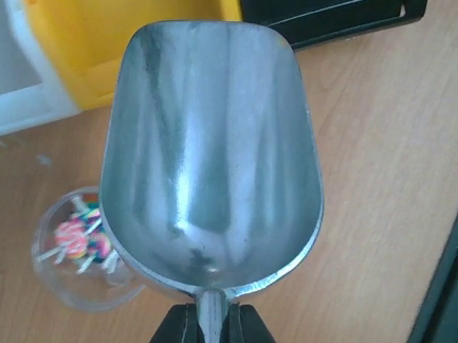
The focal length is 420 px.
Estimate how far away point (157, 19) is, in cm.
31.8
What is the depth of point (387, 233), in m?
0.322
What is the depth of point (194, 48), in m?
0.133
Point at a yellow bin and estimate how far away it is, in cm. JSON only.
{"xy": [86, 7], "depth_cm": 32.1}
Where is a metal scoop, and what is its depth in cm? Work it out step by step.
Pixel: (211, 188)
Endpoints: (106, 226), (318, 226)
Apparent span = 318 - 106 = 212 px
Real span: about 5.3 cm
Distance = focal length * real span / apparent span = 420 * 5.3 / 212 = 10.5 cm
